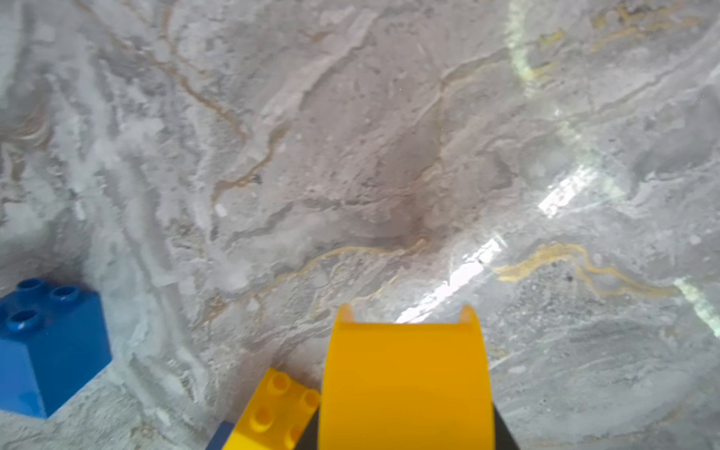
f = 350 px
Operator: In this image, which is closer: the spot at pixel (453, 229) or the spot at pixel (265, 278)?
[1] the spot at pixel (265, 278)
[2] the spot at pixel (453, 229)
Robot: 2
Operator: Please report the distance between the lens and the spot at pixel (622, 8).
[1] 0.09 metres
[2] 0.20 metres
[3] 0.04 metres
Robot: 1
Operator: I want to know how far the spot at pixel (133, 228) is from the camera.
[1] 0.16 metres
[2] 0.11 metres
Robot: 1
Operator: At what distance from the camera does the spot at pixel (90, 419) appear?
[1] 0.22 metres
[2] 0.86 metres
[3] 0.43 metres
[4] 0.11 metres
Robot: 1
